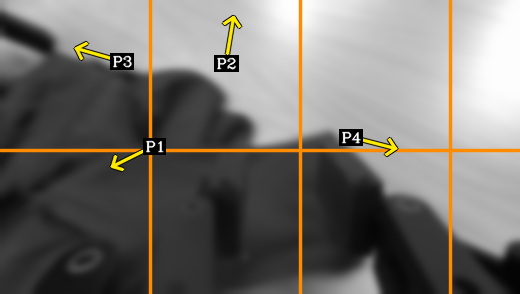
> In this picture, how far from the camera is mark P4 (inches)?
The distance from the camera to mark P4 is 6.6 inches.
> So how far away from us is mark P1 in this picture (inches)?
From where the picture was taken, mark P1 is about 6.0 inches away.
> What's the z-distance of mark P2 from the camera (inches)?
Along the camera's viewing axis, mark P2 is 10.0 inches out.
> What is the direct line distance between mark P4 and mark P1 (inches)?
The 3D distance between mark P4 and mark P1 comes to 6.8 inches.
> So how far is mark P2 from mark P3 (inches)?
The distance from mark P2 to mark P3 is 6.1 inches.
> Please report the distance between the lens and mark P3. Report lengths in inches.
The distance between the lens and mark P3 is 10.0 inches.
